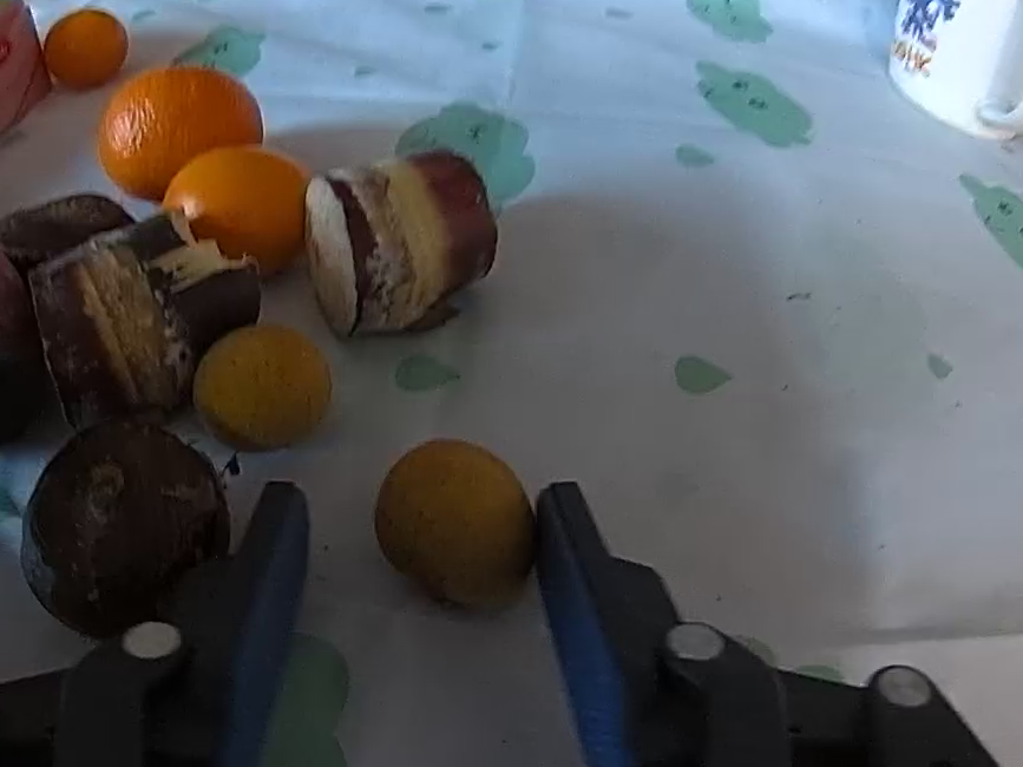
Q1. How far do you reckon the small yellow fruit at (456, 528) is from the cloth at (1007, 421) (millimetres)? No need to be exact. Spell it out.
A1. one hundred forty-eight millimetres

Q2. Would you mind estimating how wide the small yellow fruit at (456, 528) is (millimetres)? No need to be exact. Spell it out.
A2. twenty-nine millimetres

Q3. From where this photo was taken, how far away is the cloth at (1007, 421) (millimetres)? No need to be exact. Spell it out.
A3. one hundred thirty-nine millimetres

